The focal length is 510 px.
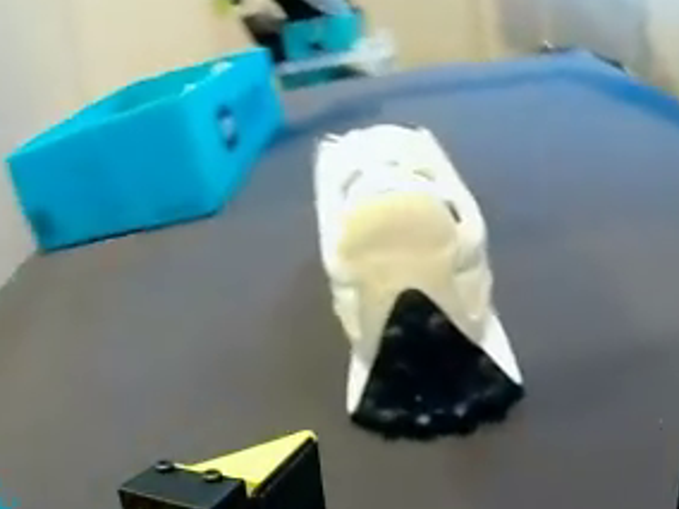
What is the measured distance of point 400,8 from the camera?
226.4 centimetres

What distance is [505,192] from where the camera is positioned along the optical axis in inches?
18.10

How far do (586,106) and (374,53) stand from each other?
159.4cm

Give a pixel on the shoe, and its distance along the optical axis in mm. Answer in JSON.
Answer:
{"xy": [410, 266], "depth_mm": 211}

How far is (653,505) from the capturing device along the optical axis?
0.555ft

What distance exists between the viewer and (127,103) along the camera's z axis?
2.879 feet

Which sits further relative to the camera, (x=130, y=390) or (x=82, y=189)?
(x=82, y=189)

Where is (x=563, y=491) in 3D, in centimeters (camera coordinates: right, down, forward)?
(9.3, 10.8, 19.3)

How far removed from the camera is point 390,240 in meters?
0.210

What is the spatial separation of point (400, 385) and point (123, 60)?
273.9 cm

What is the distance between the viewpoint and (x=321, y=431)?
0.267 metres

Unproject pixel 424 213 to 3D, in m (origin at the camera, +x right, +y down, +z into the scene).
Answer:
(0.035, -0.017, 0.207)

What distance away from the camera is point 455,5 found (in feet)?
7.145

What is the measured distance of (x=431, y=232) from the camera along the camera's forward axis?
0.208 metres

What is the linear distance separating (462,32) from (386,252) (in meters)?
2.346

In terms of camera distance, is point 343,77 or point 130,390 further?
point 343,77

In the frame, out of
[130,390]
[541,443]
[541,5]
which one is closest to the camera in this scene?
[541,443]

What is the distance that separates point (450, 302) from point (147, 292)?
33.1cm
